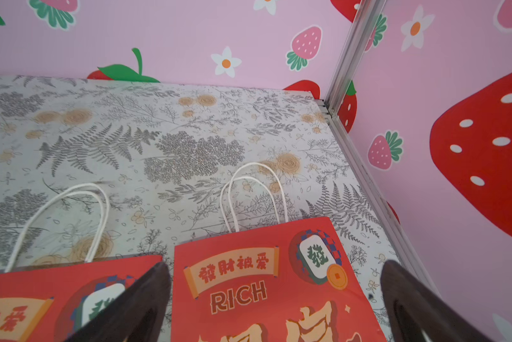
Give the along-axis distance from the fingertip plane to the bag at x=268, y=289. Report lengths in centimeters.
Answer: 9.1 centimetres.
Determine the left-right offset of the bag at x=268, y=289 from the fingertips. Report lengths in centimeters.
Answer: Left: 0.8 centimetres.
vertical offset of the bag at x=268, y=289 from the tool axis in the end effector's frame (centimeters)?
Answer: Down: 14.9 centimetres.
